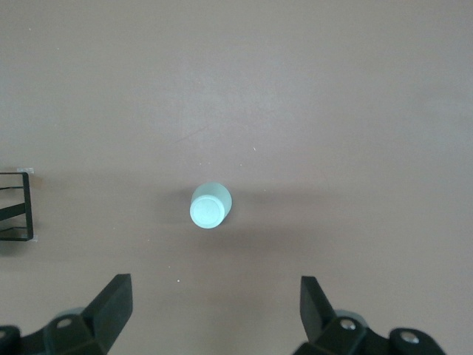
Q: how far from the pale mint green cup are the gripper tips right now
A. 299 millimetres
B. 161 millimetres
A: A
